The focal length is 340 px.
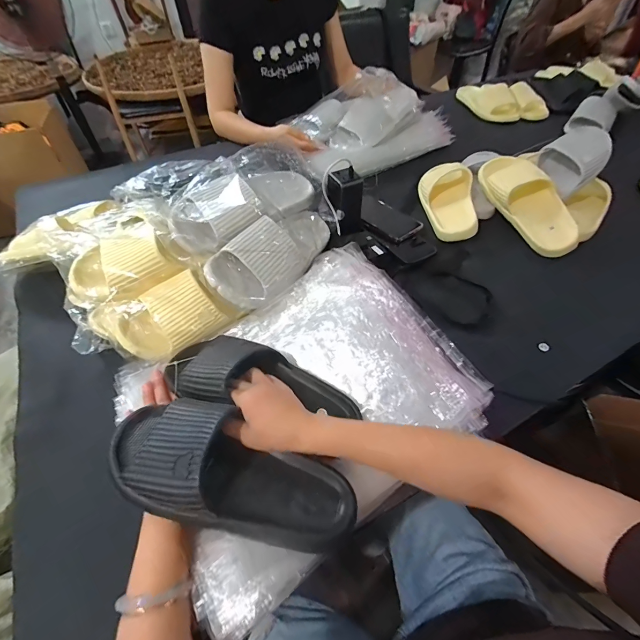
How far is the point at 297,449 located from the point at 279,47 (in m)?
1.16

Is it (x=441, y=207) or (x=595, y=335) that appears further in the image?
(x=441, y=207)

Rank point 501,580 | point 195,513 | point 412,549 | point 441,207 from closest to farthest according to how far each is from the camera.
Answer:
1. point 195,513
2. point 501,580
3. point 412,549
4. point 441,207

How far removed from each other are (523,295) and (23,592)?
0.77 meters

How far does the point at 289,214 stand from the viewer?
577mm

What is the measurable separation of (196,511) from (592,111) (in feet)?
4.65

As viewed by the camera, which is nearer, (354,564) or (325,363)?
(325,363)

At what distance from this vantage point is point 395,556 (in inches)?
23.52

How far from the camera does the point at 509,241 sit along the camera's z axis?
2.240 feet

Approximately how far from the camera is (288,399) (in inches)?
15.56

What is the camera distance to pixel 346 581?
94.2 cm

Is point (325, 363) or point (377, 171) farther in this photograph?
point (377, 171)

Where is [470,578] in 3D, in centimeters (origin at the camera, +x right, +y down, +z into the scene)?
(23.0, 39.6, 51.4)

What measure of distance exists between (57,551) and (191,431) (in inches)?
9.33

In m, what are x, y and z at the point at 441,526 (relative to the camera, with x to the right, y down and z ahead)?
(0.209, 0.356, 0.579)

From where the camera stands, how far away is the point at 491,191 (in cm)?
71.7

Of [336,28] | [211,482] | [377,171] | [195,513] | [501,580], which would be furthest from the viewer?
[336,28]

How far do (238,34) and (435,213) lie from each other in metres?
0.84

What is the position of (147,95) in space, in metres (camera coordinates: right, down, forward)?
(-1.150, -1.493, 2.233)

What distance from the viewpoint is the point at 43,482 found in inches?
16.53

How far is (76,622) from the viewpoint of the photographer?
1.215 ft

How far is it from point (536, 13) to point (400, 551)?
2320 millimetres

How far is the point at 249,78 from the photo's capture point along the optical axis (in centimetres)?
107.0
